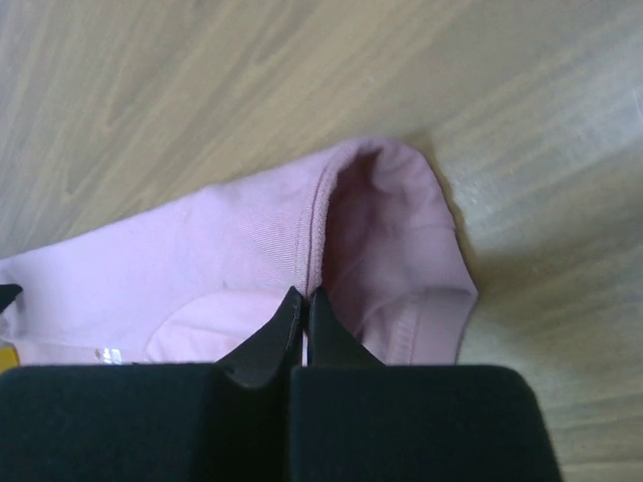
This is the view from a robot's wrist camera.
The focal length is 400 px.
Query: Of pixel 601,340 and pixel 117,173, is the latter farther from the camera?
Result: yes
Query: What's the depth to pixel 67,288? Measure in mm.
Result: About 397 mm from the camera.
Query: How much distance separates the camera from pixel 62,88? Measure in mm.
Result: The depth is 348 mm.
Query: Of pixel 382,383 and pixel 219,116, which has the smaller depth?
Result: Should be pixel 382,383.
